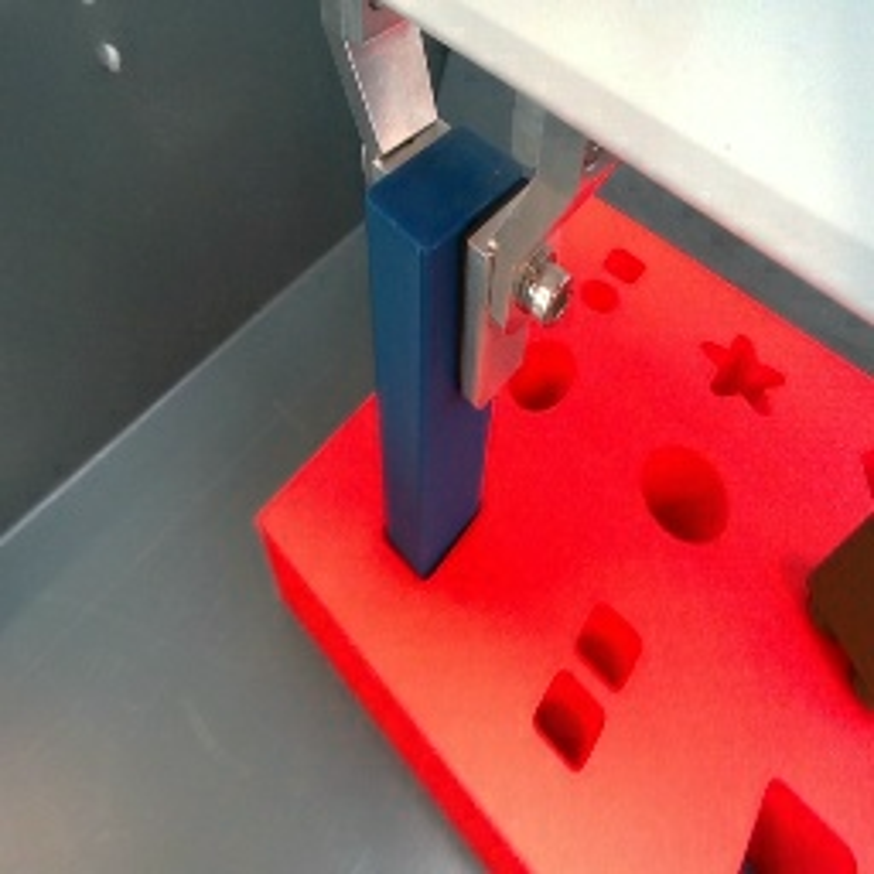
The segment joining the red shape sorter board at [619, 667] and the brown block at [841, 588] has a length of 0.074 metres.
